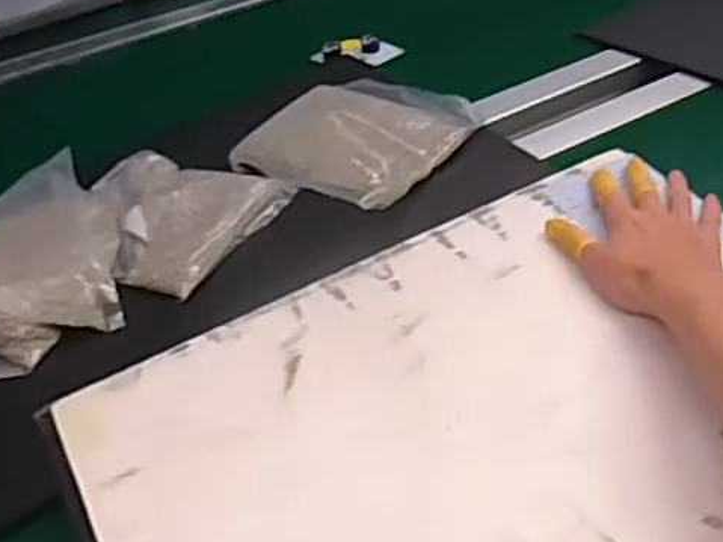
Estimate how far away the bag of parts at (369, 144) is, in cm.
76.3
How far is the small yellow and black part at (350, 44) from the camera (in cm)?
95.8
